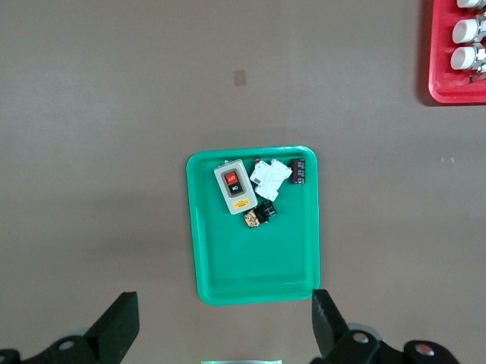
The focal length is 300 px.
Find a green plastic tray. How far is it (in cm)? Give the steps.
Pixel: (266, 263)
Opposite edges: (250, 148), (261, 301)
Apparent span = sqrt((261 - 250)^2 + (301 - 148)^2) = 153 px
Real span ≈ 32.9 cm
Depth = focal length * real span / apparent span = 300 * 32.9 / 153 = 64.5 cm
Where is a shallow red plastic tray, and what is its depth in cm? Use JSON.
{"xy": [451, 86], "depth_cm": 60.1}
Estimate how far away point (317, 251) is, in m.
0.627
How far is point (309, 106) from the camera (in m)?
0.599
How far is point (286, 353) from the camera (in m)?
0.688
